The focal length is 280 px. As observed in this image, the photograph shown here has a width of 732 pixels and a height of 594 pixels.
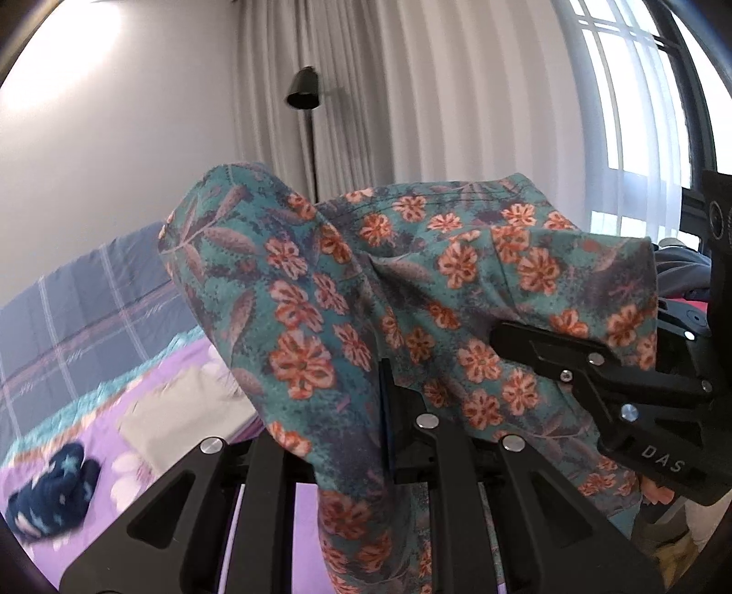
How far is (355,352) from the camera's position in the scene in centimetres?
8.9

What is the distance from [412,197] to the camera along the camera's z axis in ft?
0.528

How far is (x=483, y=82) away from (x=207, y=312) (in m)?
1.042

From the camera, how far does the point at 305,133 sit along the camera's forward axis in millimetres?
1092

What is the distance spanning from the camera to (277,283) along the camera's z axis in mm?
80

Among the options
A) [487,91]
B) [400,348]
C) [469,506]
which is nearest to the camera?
[469,506]

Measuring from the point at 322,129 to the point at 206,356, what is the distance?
962 millimetres

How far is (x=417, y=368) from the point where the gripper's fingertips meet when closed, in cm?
2.8

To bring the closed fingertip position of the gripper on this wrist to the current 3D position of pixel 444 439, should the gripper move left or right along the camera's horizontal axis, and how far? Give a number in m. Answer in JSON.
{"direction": "right", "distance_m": 0.023}

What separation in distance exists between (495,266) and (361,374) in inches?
3.56

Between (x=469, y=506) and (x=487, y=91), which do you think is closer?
(x=469, y=506)

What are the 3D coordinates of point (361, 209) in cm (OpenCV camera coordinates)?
(-0.1, -5.2, 16.2)

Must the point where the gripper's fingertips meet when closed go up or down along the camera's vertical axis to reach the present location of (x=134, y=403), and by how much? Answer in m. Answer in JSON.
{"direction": "down", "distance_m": 0.195}

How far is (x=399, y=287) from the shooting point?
0.474 ft

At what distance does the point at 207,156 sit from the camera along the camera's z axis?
117.8 centimetres

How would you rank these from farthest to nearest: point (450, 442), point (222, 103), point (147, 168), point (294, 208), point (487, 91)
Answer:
point (222, 103)
point (147, 168)
point (487, 91)
point (294, 208)
point (450, 442)

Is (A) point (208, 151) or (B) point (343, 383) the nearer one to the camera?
(B) point (343, 383)

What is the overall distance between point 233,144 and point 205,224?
1627mm

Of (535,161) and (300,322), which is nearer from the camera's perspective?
(300,322)

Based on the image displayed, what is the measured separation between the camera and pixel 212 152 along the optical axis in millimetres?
1195

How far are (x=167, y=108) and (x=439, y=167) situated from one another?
1.317 meters

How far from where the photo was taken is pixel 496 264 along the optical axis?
0.429 feet

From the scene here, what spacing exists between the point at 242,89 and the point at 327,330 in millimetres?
1724

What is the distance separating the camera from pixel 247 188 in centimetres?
9.3

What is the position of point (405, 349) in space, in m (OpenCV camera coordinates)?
(0.021, 0.026, 0.136)

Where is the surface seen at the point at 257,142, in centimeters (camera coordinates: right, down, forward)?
(-55.6, -81.5, 124.8)

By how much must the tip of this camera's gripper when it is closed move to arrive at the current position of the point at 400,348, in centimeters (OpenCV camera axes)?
(1.8, -1.0, 0.3)
